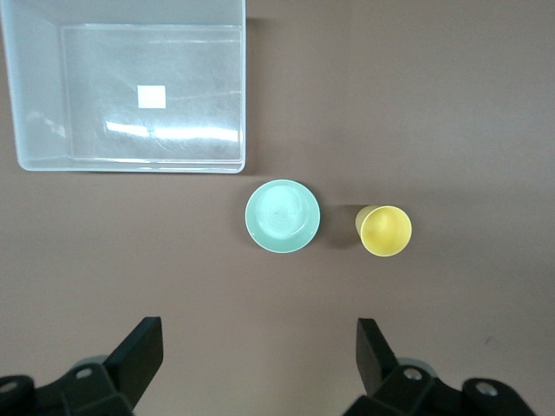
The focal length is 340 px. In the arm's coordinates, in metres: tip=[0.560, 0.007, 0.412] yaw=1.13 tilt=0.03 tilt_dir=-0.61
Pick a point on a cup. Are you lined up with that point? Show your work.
Cup: pixel (384, 227)
Spot straight below the gripper: (275, 218)
Offset right in the picture ≈ 0.184 m
Offset up in the picture ≈ -0.017 m
Picture right, in the arm's axes = (cos(yaw), sin(yaw)) = (cos(1.13), sin(1.13)) = (0.427, 0.904)
Picture up, in the arm's axes = (-sin(yaw), cos(yaw)) = (-0.904, 0.427)
Move = offset right × picture right + offset up × picture up = 0.184 × (0.427, 0.904) + (-0.017) × (-0.904, 0.427) = (0.094, 0.159) m
Goal = tip + move = (0.560, 0.007) + (0.094, 0.159) = (0.654, 0.166) m
Distance to move = √(0.094² + 0.159²) = 0.185 m
Lined up (within 0.02 m)? 0.185 ≥ 0.02, so no
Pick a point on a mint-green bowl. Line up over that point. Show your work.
Mint-green bowl: pixel (282, 212)
Spot straight below the gripper: (275, 218)
Offset right in the picture ≈ 0.011 m
Offset up in the picture ≈ 0.010 m
Picture right, in the arm's axes = (cos(yaw), sin(yaw)) = (cos(1.13), sin(1.13)) = (0.427, 0.904)
Picture up, in the arm's axes = (-sin(yaw), cos(yaw)) = (-0.904, 0.427)
Move = offset right × picture right + offset up × picture up = 0.011 × (0.427, 0.904) + 0.010 × (-0.904, 0.427) = (-0.004, 0.014) m
Goal = tip + move = (0.560, 0.007) + (-0.004, 0.014) = (0.556, 0.021) m
Distance to move = √((-0.004)² + 0.014²) = 0.015 m
Lined up to begin with (within 0.02 m)? 0.015 < 0.02, so yes
